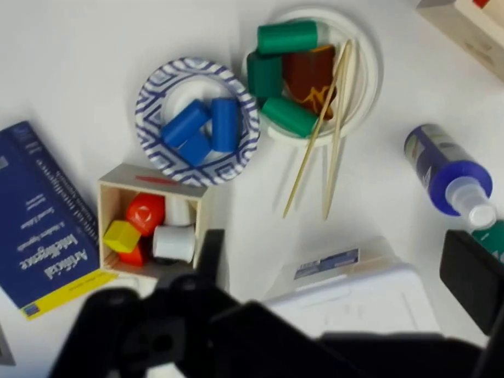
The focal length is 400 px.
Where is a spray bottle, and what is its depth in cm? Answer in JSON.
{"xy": [446, 165], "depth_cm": 35.2}
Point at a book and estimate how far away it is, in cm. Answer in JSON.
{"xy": [17, 214], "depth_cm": 55.4}
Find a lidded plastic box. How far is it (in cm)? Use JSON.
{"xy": [359, 307], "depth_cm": 43.3}
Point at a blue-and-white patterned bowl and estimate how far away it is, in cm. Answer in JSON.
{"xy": [150, 110], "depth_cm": 48.3}
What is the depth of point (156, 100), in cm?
48.0
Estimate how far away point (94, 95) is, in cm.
51.8
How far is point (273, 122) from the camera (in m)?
0.477
